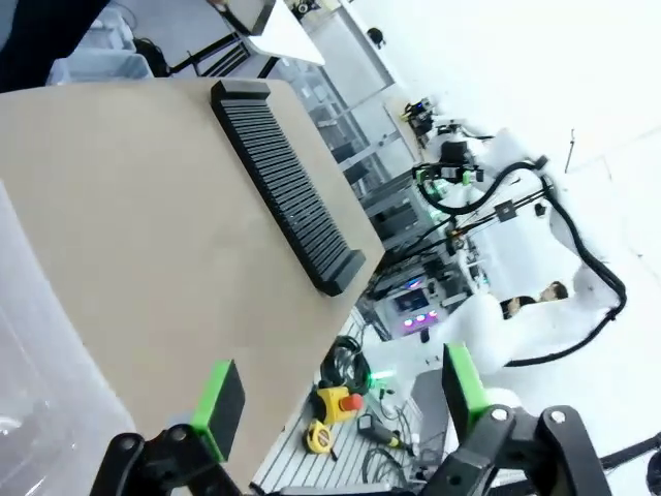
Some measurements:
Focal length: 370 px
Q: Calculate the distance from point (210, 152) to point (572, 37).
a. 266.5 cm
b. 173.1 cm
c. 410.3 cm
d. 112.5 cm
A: c
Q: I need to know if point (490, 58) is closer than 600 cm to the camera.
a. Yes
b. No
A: a
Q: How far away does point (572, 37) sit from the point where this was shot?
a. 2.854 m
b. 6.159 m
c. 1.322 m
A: a
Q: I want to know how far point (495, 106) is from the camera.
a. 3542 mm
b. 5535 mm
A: a
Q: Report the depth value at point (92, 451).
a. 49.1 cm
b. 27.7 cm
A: b
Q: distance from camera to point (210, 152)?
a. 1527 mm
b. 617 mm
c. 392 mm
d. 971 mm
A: b
